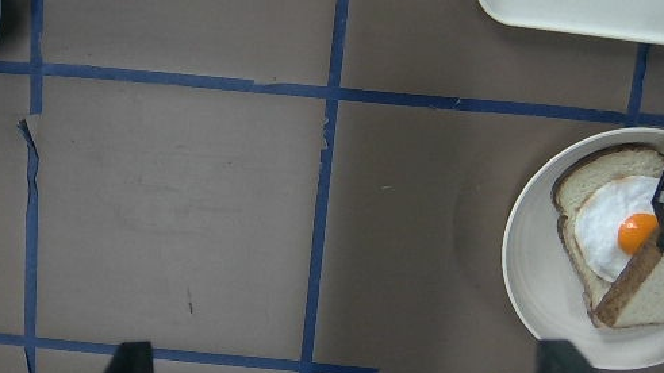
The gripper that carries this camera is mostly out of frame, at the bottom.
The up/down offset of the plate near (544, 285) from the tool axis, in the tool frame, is 11 centimeters down.
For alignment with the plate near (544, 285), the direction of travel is right.
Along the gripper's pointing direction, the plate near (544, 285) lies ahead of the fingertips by 35 centimeters.
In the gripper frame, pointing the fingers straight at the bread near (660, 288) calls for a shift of 27 centimeters to the right and 10 centimeters down.
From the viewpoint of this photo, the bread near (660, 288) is 48 centimeters away.
